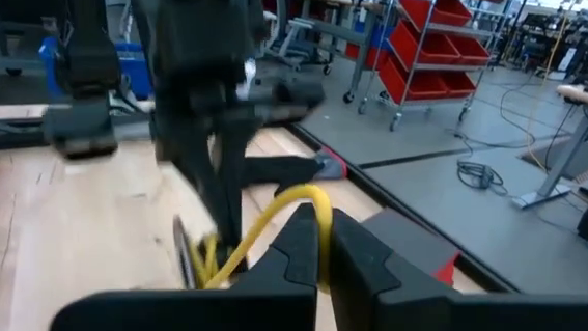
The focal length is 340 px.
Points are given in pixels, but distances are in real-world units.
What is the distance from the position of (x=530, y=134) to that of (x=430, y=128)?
1.199 meters

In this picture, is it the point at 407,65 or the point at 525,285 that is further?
the point at 407,65

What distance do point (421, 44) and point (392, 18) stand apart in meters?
0.465

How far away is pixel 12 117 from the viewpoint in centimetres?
53.0

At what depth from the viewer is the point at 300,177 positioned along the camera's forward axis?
53.1 centimetres

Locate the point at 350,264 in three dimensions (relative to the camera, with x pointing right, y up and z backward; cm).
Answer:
(1.2, -2.1, -7.3)

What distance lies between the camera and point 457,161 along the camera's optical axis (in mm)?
2673

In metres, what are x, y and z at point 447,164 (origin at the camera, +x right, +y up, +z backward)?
(1.177, 0.009, -2.581)

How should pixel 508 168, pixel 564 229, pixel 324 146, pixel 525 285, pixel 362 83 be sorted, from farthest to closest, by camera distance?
pixel 362 83, pixel 508 168, pixel 564 229, pixel 525 285, pixel 324 146

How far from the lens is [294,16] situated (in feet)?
12.188

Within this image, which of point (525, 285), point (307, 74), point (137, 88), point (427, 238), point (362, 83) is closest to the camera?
point (427, 238)

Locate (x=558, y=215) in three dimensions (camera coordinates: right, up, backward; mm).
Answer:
(1705, -321, -2166)

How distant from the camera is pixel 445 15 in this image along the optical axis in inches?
106.79

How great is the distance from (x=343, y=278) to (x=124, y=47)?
2.321m

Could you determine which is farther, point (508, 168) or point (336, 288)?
point (508, 168)

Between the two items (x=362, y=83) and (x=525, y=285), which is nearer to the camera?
(x=525, y=285)

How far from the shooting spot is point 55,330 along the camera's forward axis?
35 mm

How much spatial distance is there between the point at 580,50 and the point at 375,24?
139.81 inches

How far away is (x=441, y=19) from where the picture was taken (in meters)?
2.729

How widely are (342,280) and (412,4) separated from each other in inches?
123.40

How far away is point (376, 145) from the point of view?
2.677 m

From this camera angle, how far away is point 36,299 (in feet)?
0.964

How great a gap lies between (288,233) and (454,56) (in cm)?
341.7
